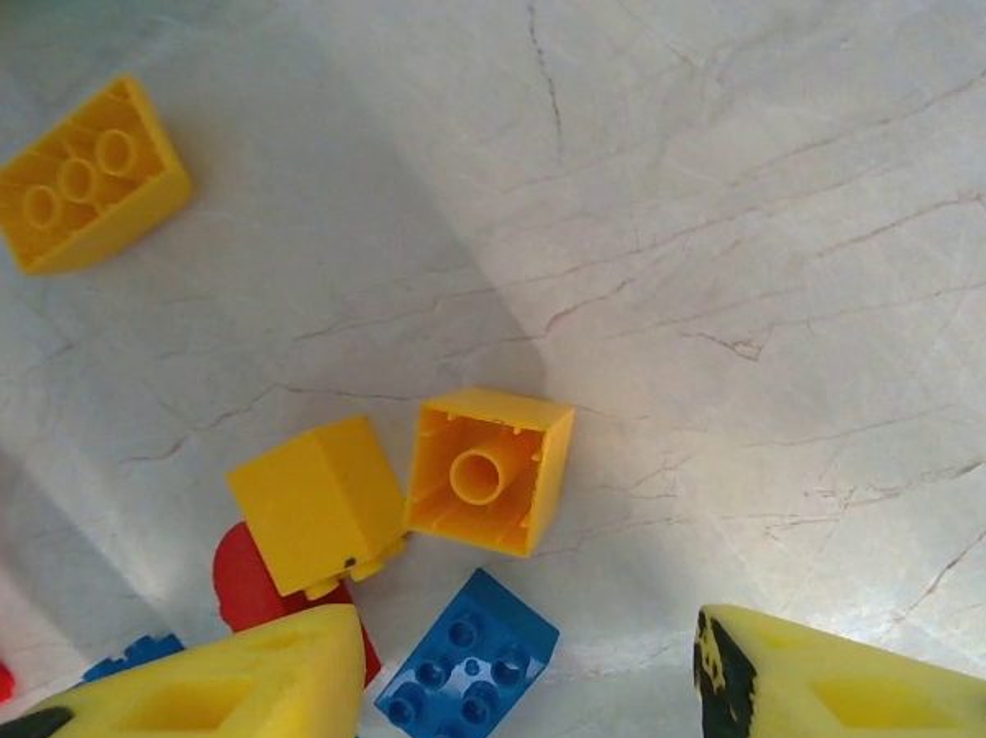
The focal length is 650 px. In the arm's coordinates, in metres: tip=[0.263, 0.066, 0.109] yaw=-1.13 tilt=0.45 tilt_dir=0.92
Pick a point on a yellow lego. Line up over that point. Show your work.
Yellow lego: at (104, 179)
Going straight down, the gripper lands at: (598, 496)
Offset right in the picture ≈ -0.146 m
Offset up in the picture ≈ 0.096 m
Picture right, in the arm's axes = (cos(yaw), sin(yaw)) = (cos(-1.13), sin(-1.13)) = (0.427, -0.904)
Picture up, in the arm's axes = (-sin(yaw), cos(yaw)) = (0.904, 0.427)
Move = offset right × picture right + offset up × picture up = -0.146 × (0.427, -0.904) + 0.096 × (0.904, 0.427) = (0.024, 0.173) m
Goal = tip + move = (0.263, 0.066) + (0.024, 0.173) = (0.287, 0.239) m
Length of the move = √(0.024² + 0.173²) = 0.175 m
Lined up already (within 0.02 m)? 0.175 ≥ 0.02, so no
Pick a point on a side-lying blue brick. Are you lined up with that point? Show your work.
Side-lying blue brick: at (486, 648)
Going straight down, the gripper lands at: (598, 496)
Offset right in the picture ≈ -0.030 m
Offset up in the picture ≈ -0.041 m
Picture right, in the arm's axes = (cos(yaw), sin(yaw)) = (cos(-1.13), sin(-1.13)) = (0.427, -0.904)
Picture up, in the arm's axes = (-sin(yaw), cos(yaw)) = (0.904, 0.427)
Move = offset right × picture right + offset up × picture up = -0.030 × (0.427, -0.904) + (-0.041) × (0.904, 0.427) = (-0.050, 0.010) m
Goal = tip + move = (0.263, 0.066) + (-0.050, 0.010) = (0.213, 0.076) m
Length of the move = √((-0.050)² + 0.010²) = 0.051 m
Lined up (within 0.02 m)? 0.051 ≥ 0.02, so no
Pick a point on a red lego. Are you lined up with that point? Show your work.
Red lego: at (250, 599)
Going straight down, the gripper lands at: (598, 496)
Offset right in the picture ≈ -0.096 m
Offset up in the picture ≈ -0.028 m
Picture right, in the arm's axes = (cos(yaw), sin(yaw)) = (cos(-1.13), sin(-1.13)) = (0.427, -0.904)
Picture up, in the arm's axes = (-sin(yaw), cos(yaw)) = (0.904, 0.427)
Move = offset right × picture right + offset up × picture up = -0.096 × (0.427, -0.904) + (-0.028) × (0.904, 0.427) = (-0.066, 0.075) m
Goal = tip + move = (0.263, 0.066) + (-0.066, 0.075) = (0.197, 0.141) m
Length of the move = √((-0.066)² + 0.075²) = 0.100 m
Lined up (within 0.02 m)? 0.100 ≥ 0.02, so no
